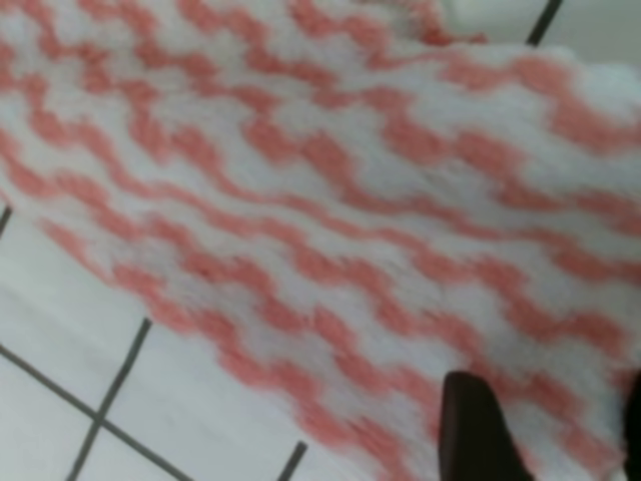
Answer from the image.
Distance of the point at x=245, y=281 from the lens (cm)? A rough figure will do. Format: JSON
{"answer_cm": 15}
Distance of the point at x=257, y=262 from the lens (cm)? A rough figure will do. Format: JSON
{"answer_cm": 15}
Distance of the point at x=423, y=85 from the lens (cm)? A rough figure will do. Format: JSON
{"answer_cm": 14}
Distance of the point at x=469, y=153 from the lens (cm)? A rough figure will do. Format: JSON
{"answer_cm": 14}
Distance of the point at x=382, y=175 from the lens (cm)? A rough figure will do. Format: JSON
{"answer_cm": 14}
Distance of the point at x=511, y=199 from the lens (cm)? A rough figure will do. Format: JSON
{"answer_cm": 14}
